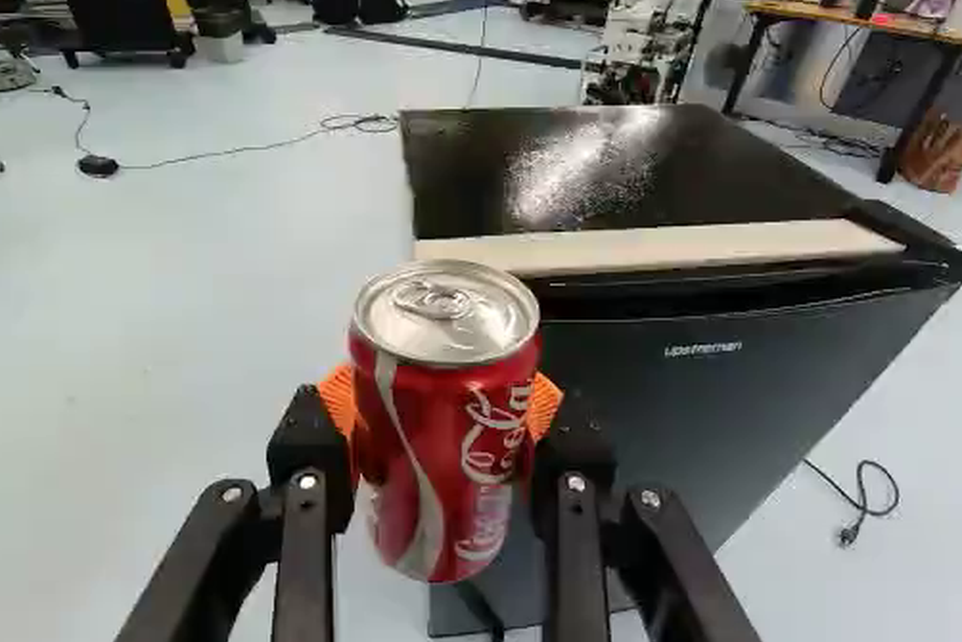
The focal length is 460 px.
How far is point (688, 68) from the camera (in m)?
3.202
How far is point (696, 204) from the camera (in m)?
0.467
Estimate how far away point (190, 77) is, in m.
3.481
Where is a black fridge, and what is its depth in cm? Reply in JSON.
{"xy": [719, 361], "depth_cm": 40.1}
